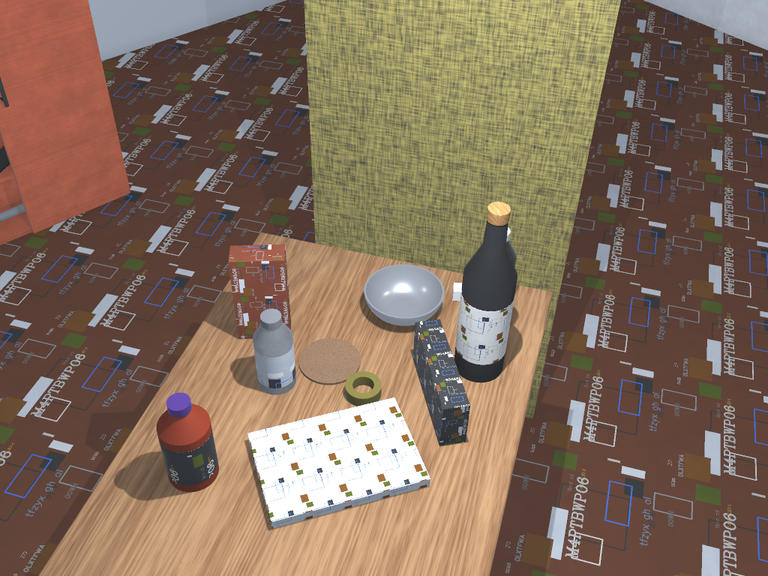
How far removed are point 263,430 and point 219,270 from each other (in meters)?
1.368

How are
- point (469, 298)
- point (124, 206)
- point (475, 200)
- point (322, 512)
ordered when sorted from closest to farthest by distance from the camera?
point (322, 512) → point (469, 298) → point (475, 200) → point (124, 206)

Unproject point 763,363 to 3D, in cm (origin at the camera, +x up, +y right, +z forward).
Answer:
(-20.0, 100.6, 228.2)

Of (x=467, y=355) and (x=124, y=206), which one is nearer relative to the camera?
(x=467, y=355)

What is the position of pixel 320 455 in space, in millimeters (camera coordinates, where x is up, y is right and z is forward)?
(-230, -87, 1181)

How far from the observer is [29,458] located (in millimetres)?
2015

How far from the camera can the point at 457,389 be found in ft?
3.899

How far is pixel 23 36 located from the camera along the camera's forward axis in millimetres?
2286

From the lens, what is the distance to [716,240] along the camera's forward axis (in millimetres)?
2664

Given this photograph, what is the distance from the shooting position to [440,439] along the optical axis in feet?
3.961

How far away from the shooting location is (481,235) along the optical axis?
1803 mm

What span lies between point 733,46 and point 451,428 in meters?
3.055

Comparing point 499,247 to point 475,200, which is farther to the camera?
point 475,200

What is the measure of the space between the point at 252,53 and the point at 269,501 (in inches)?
106.81

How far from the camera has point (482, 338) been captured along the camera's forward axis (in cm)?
124.3

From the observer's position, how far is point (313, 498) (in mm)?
1131

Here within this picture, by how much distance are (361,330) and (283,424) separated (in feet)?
0.768
